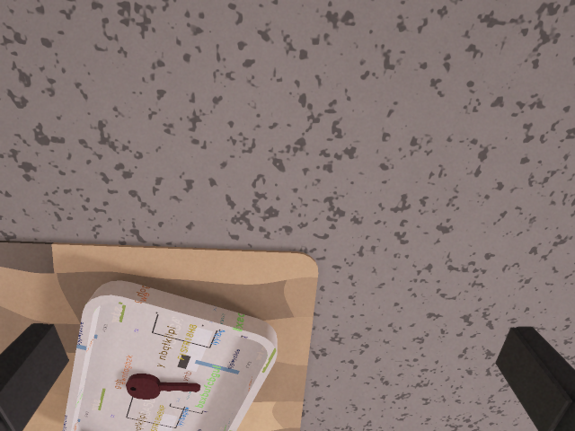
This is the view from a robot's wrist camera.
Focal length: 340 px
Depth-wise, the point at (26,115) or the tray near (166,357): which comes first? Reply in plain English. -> Looks like the point at (26,115).
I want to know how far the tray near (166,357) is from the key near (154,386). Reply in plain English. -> Around 1.1 in, point to point.
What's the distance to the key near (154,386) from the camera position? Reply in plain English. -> 9.2 in, roughly.
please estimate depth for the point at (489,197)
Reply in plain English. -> Somewhere near 7.1 in.
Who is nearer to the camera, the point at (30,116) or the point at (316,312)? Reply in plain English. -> Looks like the point at (30,116).
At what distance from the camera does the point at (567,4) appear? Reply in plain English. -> Approximately 5.5 in.
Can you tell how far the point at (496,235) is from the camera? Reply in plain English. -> The camera is 7.5 in from the point at (496,235).
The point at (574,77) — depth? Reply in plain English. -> About 6.0 in from the camera.
